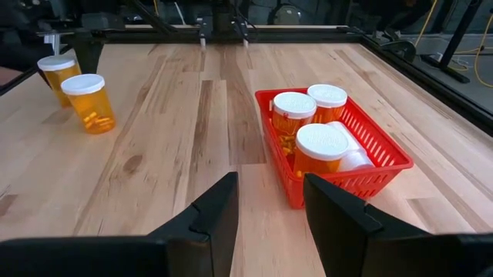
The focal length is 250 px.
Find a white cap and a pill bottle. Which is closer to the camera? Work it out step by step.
White cap: pixel (322, 142), depth ≈ 21.5 cm
Pill bottle: pixel (82, 88), depth ≈ 28.9 cm
Comparison: 21.5 < 28.9
Closer: white cap
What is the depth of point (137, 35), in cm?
62.2
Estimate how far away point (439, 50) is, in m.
3.129
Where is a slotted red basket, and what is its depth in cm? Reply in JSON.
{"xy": [363, 181], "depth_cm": 21.6}
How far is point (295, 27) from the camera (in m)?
0.721
